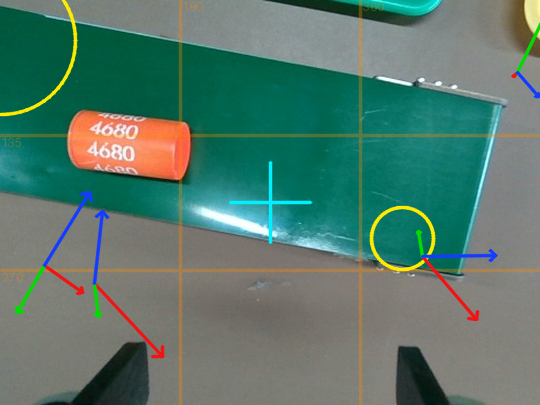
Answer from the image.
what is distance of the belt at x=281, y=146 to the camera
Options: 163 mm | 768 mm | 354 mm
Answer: 354 mm
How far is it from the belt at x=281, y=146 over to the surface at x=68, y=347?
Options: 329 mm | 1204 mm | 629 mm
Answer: 329 mm
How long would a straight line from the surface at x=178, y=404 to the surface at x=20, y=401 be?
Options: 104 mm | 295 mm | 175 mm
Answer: 175 mm
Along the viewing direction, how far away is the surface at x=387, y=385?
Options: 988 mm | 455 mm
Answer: 455 mm
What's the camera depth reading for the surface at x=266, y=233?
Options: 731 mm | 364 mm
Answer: 364 mm
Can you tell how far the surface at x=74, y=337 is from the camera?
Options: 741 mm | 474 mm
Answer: 474 mm
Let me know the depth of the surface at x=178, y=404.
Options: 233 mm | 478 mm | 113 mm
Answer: 478 mm
